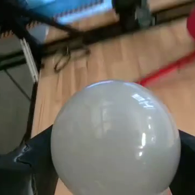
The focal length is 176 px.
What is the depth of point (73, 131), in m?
0.070
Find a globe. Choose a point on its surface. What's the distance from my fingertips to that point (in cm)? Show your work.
Where the fingertips would meet: pixel (110, 127), depth ≈ 10.9 cm
Globe: pixel (133, 108), depth ≈ 7.0 cm
Ahead = object depth - fingertip depth = 7.0 - 10.9 = -3.9 cm
Right of the fingertips ≈ 0.6 cm
Down from the fingertips ≈ -1.4 cm
Distance = √(ahead² + right² + down²) = √((-3.9)² + 0.6² + (-1.4)²) = 4.2 cm
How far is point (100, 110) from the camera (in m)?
0.070
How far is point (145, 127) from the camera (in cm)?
6.8
